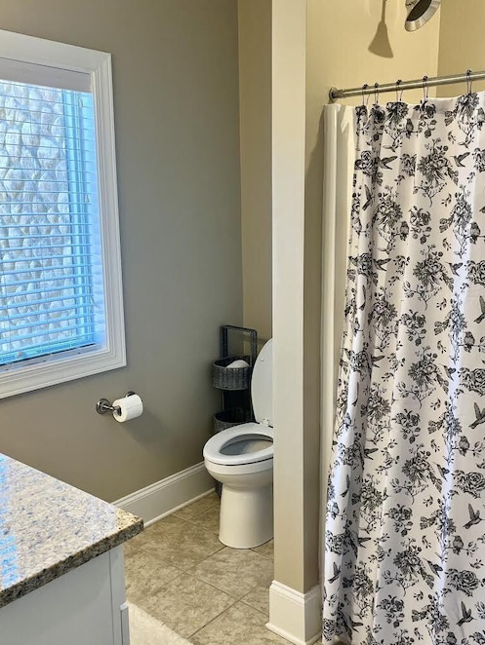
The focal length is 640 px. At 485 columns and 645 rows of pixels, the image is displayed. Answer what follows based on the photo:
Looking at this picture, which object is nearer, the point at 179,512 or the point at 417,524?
the point at 417,524

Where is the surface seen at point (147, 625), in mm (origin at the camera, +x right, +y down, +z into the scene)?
(-347, 1112, 2397)

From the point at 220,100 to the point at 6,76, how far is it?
44.7 inches

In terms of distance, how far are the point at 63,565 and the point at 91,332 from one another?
169cm

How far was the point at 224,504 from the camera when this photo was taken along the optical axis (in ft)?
9.61

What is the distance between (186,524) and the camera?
314 cm

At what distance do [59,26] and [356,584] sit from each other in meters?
2.34

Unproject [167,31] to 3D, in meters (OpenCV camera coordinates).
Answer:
(-0.34, -1.32, 2.89)

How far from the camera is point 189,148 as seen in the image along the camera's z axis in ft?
10.1

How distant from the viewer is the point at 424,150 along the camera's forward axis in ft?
6.13

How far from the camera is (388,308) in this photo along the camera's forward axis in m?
2.01

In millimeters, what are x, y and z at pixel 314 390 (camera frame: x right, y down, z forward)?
(246, 230, 2189)

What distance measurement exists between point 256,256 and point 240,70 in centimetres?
95

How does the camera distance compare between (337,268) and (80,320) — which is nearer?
(337,268)

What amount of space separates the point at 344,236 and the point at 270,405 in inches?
48.1

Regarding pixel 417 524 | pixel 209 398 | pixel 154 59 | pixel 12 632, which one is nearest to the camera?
pixel 12 632

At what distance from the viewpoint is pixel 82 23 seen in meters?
2.57

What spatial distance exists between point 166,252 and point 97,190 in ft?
1.55

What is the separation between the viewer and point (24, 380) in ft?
8.37

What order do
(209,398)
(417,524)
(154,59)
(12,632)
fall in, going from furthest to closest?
(209,398), (154,59), (417,524), (12,632)

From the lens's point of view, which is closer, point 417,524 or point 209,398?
point 417,524

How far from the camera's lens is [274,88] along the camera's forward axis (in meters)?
2.06

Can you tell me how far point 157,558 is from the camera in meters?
2.85
